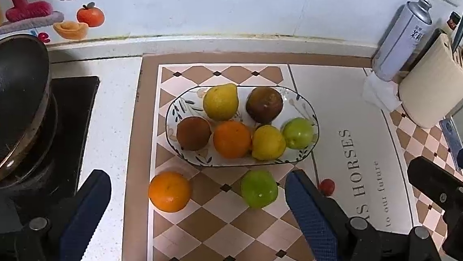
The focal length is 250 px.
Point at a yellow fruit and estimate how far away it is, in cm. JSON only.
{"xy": [220, 99], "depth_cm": 41.0}
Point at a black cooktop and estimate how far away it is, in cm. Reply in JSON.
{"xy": [2, 209], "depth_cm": 33.8}
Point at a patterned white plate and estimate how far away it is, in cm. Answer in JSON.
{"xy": [186, 104], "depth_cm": 45.9}
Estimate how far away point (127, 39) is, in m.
0.52
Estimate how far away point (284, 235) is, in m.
0.34
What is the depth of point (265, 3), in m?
0.46
